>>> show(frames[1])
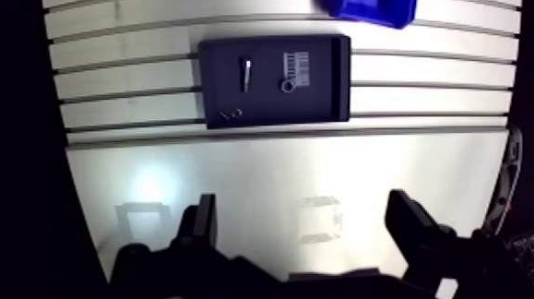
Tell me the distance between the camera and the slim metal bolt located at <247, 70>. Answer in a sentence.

Along the camera's viewing axis, the slim metal bolt located at <247, 70> is 491 mm out.

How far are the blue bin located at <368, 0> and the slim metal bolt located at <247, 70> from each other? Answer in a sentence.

The straight-line distance between the blue bin located at <368, 0> and the slim metal bolt located at <247, 70> is 208 mm.

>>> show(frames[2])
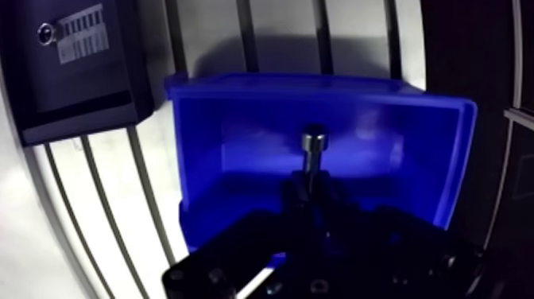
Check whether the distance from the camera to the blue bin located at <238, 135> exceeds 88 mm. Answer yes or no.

yes

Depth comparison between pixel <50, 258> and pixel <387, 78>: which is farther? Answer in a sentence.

Between pixel <50, 258> and pixel <387, 78>, the object deeper in the scene is pixel <50, 258>.

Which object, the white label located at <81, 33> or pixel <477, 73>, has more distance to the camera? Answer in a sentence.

Depth comparison of the white label located at <81, 33> and pixel <477, 73>: the farther is pixel <477, 73>.

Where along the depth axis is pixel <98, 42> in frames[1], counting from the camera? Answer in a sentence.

Pixel <98, 42> in frames[1] has a depth from the camera of 462 mm.

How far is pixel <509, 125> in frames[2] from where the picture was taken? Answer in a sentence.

From where the picture was taken, pixel <509, 125> in frames[2] is about 1068 mm away.

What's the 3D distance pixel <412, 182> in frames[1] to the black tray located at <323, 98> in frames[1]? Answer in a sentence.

The direct distance between pixel <412, 182> in frames[1] and the black tray located at <323, 98> in frames[1] works out to 231 mm.

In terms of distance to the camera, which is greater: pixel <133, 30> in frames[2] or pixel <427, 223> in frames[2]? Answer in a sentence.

Between pixel <133, 30> in frames[2] and pixel <427, 223> in frames[2], the more distant from the lens is pixel <133, 30> in frames[2].

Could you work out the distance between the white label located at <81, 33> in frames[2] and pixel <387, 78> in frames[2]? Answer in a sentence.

The real-world distance between the white label located at <81, 33> in frames[2] and pixel <387, 78> in frames[2] is approximately 228 mm.

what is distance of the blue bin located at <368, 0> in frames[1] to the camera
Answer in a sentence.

The estimated depth of the blue bin located at <368, 0> in frames[1] from the camera is 470 mm.

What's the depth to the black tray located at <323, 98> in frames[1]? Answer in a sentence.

The black tray located at <323, 98> in frames[1] appears at a camera distance of 520 mm.

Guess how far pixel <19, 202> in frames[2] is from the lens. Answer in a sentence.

The camera is separated from pixel <19, 202> in frames[2] by 252 mm.

